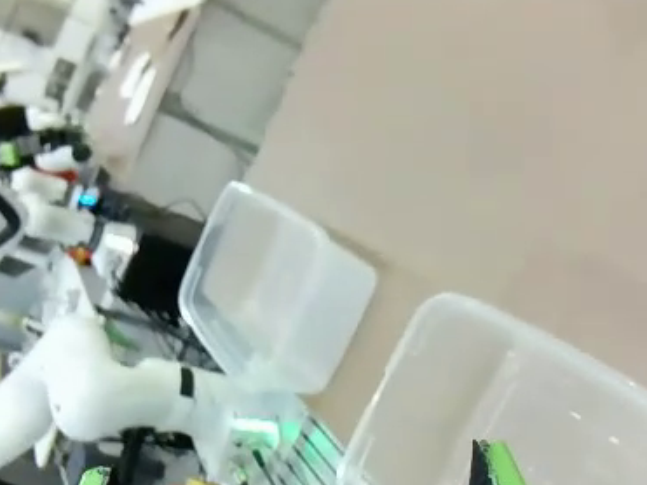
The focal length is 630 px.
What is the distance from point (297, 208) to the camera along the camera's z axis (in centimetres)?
95.6

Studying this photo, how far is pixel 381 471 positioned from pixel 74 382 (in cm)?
50.9

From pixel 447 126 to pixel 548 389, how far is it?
0.346 m

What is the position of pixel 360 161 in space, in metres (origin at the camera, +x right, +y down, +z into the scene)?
(0.050, -0.110, 0.853)

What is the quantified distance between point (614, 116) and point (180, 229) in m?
1.989

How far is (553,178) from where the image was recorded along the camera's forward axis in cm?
57.5

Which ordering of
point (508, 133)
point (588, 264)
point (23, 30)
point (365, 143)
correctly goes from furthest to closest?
1. point (23, 30)
2. point (365, 143)
3. point (508, 133)
4. point (588, 264)

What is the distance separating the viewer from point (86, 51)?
5.026 meters

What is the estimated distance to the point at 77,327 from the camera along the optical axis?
953 mm

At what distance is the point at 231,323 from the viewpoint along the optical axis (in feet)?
3.231

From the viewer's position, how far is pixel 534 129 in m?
0.614

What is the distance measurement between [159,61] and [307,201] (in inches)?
56.92

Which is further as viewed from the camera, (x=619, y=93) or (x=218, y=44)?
(x=218, y=44)

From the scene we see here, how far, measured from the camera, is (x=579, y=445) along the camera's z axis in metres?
0.459

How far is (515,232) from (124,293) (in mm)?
1754

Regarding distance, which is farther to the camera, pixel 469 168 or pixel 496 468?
pixel 469 168

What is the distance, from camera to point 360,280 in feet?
2.365

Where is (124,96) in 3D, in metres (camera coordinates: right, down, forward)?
(-0.777, -0.595, 2.402)

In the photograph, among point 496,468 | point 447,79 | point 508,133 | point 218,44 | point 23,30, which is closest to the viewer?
point 496,468

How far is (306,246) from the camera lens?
89.1 cm

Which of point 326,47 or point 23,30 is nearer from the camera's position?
point 326,47

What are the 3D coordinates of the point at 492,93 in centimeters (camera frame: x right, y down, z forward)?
(19.0, -16.9, 68.4)

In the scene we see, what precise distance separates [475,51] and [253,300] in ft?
1.621
